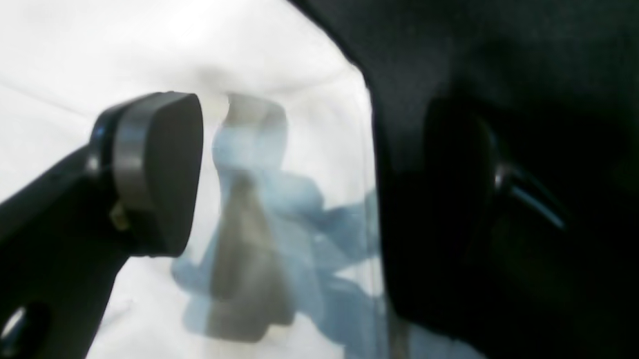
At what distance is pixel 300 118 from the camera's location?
129 millimetres

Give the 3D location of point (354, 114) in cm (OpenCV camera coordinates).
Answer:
(1.1, -2.1, 12.1)

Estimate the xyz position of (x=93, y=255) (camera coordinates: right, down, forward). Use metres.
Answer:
(-0.042, 0.014, 0.071)

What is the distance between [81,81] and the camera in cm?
14.7

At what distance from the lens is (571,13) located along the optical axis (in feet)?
0.319

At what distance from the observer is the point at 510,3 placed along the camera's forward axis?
100 mm

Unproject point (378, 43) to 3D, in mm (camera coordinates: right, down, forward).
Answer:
(18, -42, 114)

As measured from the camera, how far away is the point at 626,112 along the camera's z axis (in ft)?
0.334

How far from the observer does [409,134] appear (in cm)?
12.1

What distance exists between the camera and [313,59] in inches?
4.71

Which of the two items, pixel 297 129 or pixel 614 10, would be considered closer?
pixel 614 10

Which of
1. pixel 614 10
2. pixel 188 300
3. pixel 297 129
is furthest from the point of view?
pixel 188 300

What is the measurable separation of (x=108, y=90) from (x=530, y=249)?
154 millimetres

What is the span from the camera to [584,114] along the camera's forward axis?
0.345 feet

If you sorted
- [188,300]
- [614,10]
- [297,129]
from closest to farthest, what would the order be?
[614,10]
[297,129]
[188,300]

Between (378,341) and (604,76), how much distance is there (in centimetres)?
11.5

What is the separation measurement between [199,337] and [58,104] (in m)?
0.121

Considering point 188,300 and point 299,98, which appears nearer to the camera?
point 299,98

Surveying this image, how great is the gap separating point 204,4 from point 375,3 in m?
0.058

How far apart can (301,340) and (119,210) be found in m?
0.114

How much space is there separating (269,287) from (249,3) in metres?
0.110

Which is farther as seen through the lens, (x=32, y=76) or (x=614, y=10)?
(x=32, y=76)

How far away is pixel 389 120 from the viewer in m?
0.122
